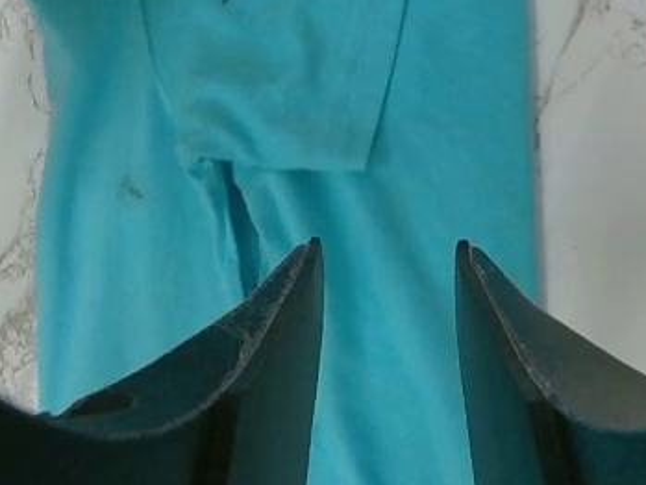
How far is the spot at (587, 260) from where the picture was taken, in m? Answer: roughly 0.235 m
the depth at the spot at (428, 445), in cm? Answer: roughly 25.3 cm
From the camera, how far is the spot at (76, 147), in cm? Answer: roughly 29.9 cm
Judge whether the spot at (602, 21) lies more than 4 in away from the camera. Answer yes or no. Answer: yes
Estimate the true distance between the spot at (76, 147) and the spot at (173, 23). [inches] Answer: roughly 2.5 in
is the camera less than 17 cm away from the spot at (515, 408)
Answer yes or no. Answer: yes
